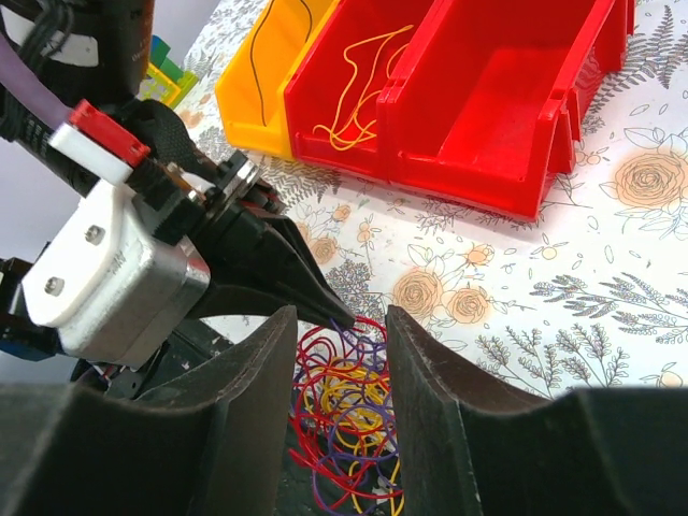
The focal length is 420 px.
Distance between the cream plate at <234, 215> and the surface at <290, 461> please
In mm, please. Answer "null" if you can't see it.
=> null
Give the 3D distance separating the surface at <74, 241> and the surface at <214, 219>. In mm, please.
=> around 55 mm
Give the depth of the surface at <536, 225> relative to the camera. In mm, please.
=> around 297 mm
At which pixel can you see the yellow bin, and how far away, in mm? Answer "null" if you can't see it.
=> <242, 108>, 479 mm
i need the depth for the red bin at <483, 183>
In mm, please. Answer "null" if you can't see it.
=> around 287 mm
